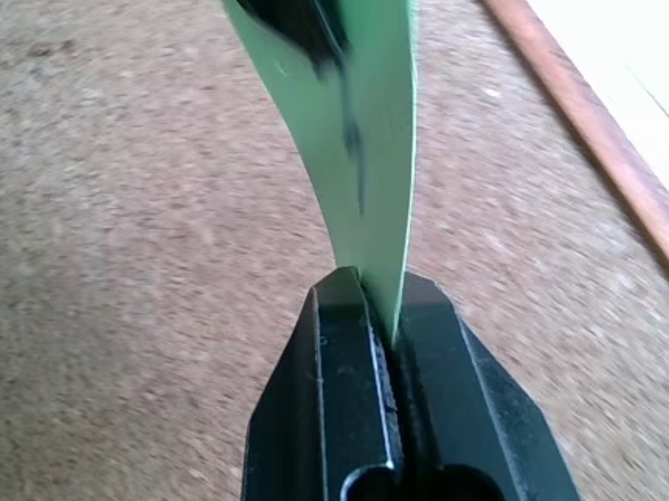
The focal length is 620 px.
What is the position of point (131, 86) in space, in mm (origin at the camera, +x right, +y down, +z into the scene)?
(-59, -48, 176)

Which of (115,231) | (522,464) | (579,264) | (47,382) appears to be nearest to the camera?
(522,464)

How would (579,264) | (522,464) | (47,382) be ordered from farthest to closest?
(579,264) > (47,382) > (522,464)

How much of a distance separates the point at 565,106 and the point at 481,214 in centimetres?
5.8

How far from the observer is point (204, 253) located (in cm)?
15.5

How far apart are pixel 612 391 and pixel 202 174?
123 millimetres

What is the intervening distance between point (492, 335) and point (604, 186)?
0.07 metres

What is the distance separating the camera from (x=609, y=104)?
0.24m

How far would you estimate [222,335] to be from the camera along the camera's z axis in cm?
14.5

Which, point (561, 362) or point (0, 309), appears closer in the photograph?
point (0, 309)

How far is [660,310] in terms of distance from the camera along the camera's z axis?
18.0 cm

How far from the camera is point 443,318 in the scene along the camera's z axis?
7.8 centimetres

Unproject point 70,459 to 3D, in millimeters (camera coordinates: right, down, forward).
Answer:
(-56, 44, 124)

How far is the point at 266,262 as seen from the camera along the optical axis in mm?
158

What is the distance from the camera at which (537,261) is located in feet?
0.59

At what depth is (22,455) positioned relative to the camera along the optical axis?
12.2 centimetres

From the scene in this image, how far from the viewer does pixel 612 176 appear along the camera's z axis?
0.20m

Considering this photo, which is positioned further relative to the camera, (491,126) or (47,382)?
(491,126)

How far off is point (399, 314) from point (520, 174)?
0.13m

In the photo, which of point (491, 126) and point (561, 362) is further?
point (491, 126)

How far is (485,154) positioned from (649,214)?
5.4 cm

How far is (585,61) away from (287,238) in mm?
157

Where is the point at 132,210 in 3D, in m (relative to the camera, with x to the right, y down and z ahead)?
(-0.053, -0.011, 0.156)
